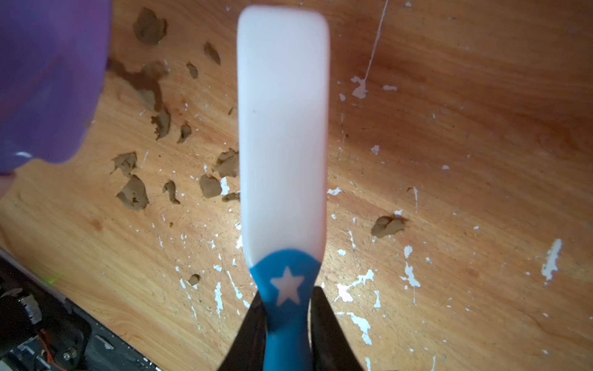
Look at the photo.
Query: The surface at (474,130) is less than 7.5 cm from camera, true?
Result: No
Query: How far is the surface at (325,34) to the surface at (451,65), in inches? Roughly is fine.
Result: 5 in
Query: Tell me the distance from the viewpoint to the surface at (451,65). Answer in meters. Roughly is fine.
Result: 0.14 m
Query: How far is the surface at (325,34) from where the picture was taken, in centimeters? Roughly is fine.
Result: 7 cm
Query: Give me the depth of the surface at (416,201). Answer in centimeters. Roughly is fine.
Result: 16 cm
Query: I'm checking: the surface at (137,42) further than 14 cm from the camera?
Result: Yes
